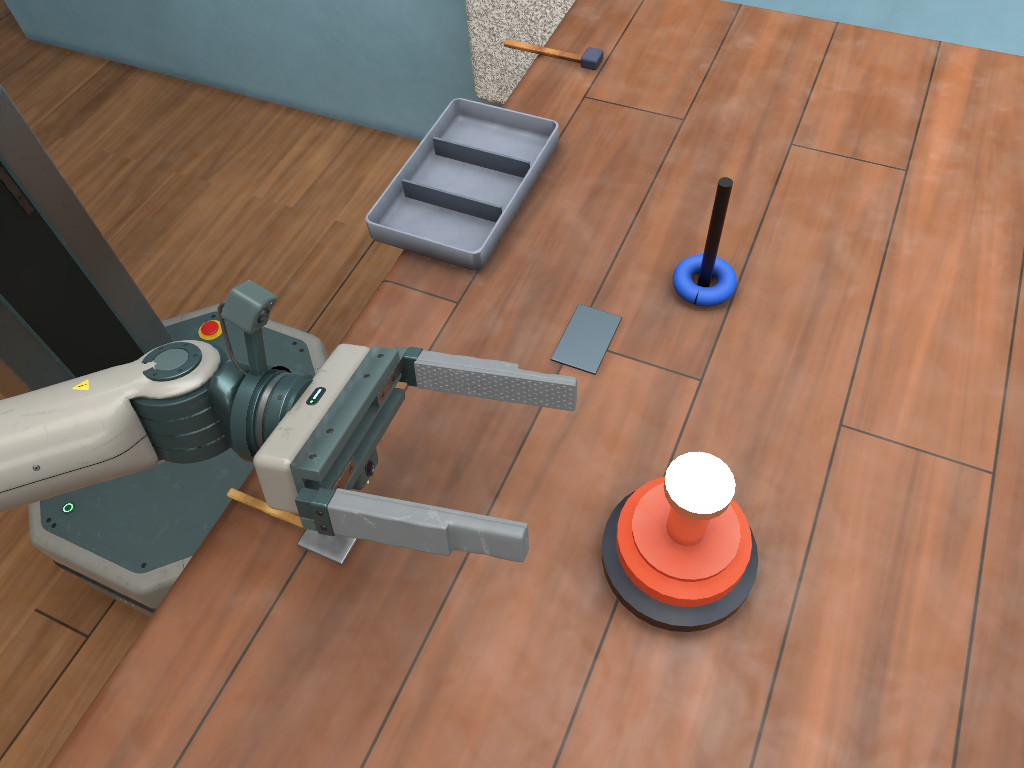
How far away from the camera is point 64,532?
4.295 ft

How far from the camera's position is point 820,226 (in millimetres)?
796

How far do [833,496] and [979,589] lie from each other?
0.387 feet

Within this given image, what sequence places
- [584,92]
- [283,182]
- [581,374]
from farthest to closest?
[283,182], [584,92], [581,374]

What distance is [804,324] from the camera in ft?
2.395

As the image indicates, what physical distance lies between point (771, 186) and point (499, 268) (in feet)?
0.985

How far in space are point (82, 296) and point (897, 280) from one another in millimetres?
1099

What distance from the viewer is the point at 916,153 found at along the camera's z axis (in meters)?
0.846

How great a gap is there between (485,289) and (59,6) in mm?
2345

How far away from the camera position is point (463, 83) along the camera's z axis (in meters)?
1.975

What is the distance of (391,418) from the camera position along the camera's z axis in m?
0.581

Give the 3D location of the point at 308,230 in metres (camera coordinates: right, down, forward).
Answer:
(-0.519, -0.391, 2.033)

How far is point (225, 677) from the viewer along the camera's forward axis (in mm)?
583

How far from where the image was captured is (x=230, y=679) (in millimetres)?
582

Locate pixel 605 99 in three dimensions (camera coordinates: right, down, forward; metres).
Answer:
(0.108, -0.330, 0.925)

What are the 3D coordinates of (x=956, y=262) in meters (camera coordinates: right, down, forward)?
(0.424, -0.116, 0.760)

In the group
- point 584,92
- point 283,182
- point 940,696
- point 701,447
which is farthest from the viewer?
point 283,182

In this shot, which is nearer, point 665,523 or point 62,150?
point 665,523

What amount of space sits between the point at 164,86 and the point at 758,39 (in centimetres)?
202.9

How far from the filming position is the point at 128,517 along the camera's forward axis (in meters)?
1.318

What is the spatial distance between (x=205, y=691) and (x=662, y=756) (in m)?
0.327

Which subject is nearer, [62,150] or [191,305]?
[191,305]
